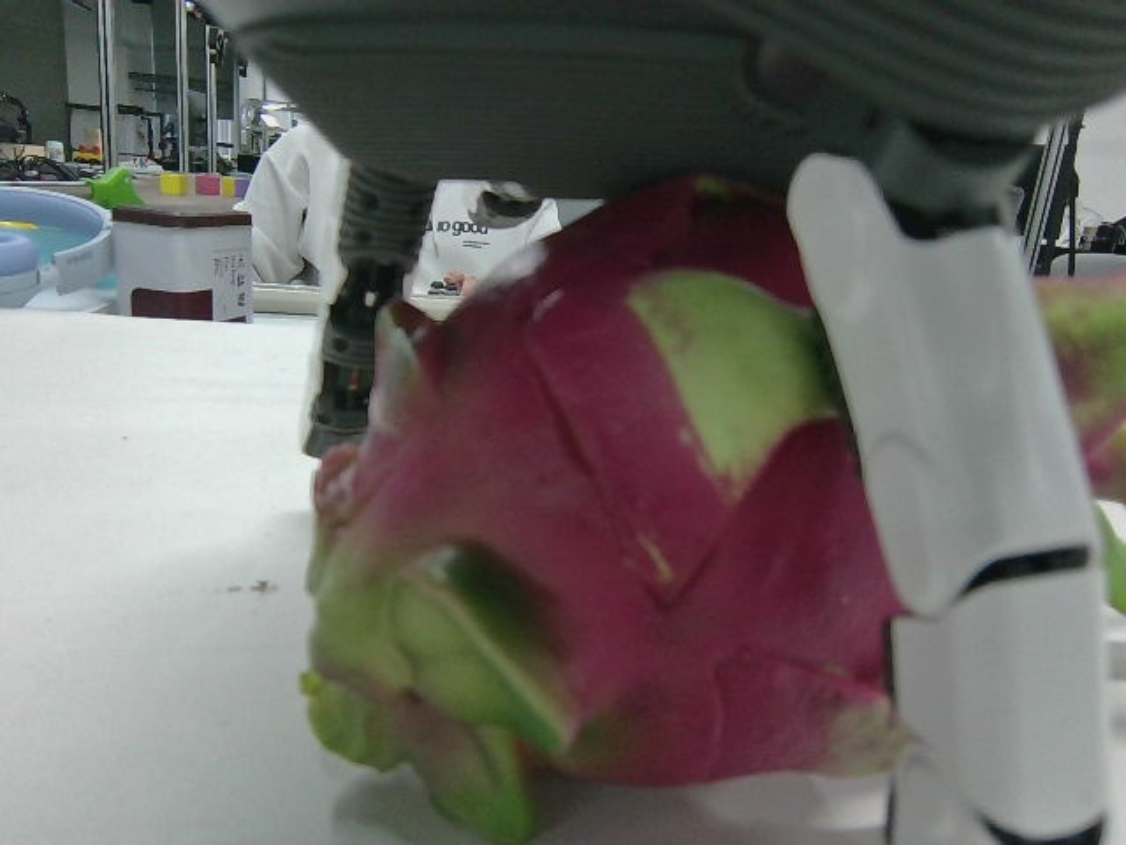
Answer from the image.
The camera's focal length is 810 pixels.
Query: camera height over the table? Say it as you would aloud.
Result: Ten centimetres.
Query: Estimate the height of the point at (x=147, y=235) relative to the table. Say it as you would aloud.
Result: Four centimetres.
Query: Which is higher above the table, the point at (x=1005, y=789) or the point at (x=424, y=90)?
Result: The point at (x=424, y=90).
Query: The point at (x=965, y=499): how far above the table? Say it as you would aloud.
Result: Eight centimetres.
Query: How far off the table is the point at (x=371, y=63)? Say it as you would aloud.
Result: Eleven centimetres.
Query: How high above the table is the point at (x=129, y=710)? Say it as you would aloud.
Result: Zero centimetres.
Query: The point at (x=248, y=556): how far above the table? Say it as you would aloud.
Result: Zero centimetres.
